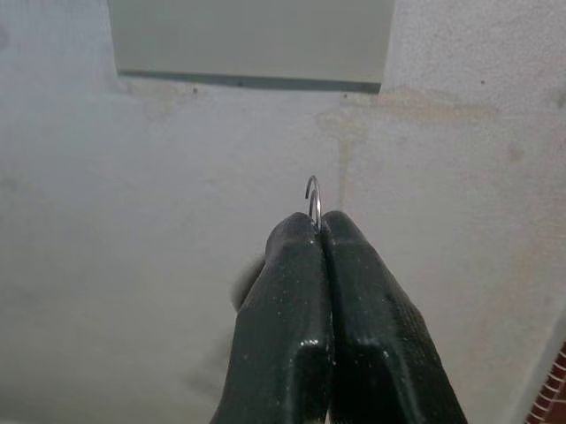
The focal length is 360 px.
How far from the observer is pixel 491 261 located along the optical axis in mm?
440

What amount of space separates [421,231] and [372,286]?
401mm

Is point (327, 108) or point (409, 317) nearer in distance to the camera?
point (409, 317)

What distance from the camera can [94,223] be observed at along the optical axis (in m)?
0.505

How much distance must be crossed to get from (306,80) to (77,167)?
1.056 ft

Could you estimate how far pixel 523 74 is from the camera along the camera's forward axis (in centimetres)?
35.9

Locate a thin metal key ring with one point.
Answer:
[312, 194]

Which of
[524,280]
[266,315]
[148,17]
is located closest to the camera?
[266,315]

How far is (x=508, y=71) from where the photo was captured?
360mm

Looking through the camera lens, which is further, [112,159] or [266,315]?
[112,159]

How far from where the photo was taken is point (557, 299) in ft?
1.465

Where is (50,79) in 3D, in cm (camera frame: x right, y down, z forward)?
(-28.0, -15.5, 42.9)

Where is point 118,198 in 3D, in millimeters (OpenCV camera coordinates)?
(-222, -12, 482)

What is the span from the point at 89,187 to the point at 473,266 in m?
0.511

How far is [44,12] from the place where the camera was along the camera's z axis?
399 millimetres

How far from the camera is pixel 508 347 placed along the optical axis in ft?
1.586

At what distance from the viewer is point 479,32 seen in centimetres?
34.9

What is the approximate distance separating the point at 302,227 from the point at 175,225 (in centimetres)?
43.0
